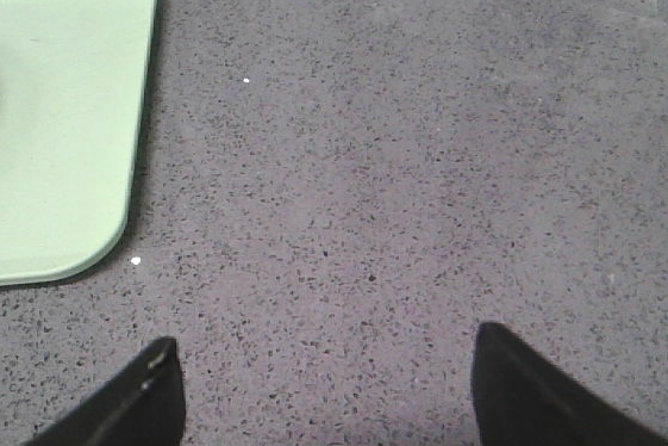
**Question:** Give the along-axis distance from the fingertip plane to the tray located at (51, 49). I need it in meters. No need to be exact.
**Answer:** That'd be 0.31 m.

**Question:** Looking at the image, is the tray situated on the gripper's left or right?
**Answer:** I'm going with left.

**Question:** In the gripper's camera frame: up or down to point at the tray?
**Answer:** In the picture, up.

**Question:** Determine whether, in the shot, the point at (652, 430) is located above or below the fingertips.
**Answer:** The point at (652, 430) appears below the fingertips in the shot.

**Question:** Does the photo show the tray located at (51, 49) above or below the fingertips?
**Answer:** The tray located at (51, 49) appears above the fingertips in the photo.

